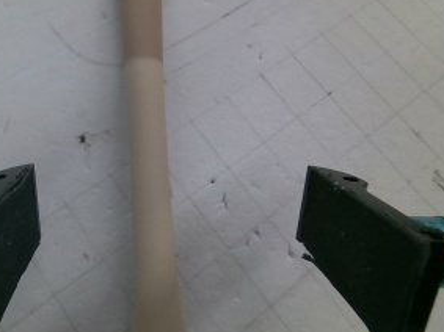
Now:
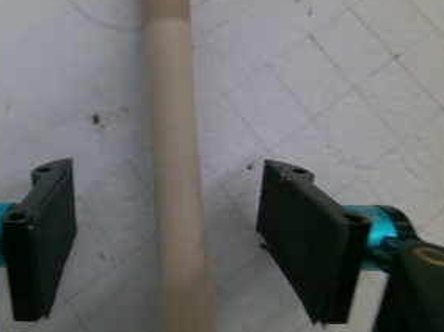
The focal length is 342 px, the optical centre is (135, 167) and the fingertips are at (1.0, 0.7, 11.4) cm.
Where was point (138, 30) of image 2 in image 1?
[120, 66]
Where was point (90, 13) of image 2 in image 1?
[79, 51]
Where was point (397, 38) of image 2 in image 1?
[329, 79]
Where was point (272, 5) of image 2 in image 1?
[230, 49]
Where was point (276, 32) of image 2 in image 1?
[234, 71]
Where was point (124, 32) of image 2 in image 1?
[108, 67]
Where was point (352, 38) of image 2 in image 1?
[294, 78]
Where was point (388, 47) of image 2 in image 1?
[322, 86]
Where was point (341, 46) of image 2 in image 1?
[286, 84]
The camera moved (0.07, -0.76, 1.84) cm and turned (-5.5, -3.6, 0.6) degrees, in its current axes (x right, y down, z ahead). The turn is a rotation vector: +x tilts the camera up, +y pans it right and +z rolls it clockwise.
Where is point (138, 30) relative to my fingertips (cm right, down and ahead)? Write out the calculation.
Same point in image 1: (120, 66)
Lens distortion: small
Without the rotation = (120, 66) rotated by (5.5, 3.6, -0.6) degrees = (140, 29)
Shift in x = 140 - 138 = 2 px, too small to triangulate
Depth by eye ~ 11.9 cm
Right of the camera = (x - centre x) * depth / focal length = (138 - 135) * 11.9 / 342 = 0.1 cm
Down from the camera = (y - centre y) * depth / focal length = (30 - 167) * 11.9 / 342 = -4.8 cm
From the fingertips = (right, down, depth) - fingertips = (0.1, -4.8, 11.9) - (1.0, 0.7, 11.4) = (-0.9, -5.5, 0.5) cm
Is that point where the fingertips would close? no
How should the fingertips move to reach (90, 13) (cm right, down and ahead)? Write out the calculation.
Same point in image 1: (79, 51)
Lens distortion: small
Without the rotation = (79, 51) rotated by (5.5, 3.6, -0.6) degrees = (98, 15)
Shift in x = 98 - 90 = 8 px, too small to triangulate
Depth by eye ~ 12.0 cm
Right of the camera = (x - centre x) * depth / focal length = (90 - 135) * 12.0 / 342 = -1.6 cm
Down from the camera = (y - centre y) * depth / focal length = (13 - 167) * 12.0 / 342 = -5.4 cm
From the fingertips = (right, down, depth) - fingertips = (-1.6, -5.4, 12.0) - (1.0, 0.7, 11.4) = (-2.6, -6.1, 0.6) cm
Is that point where the fingertips would close? no
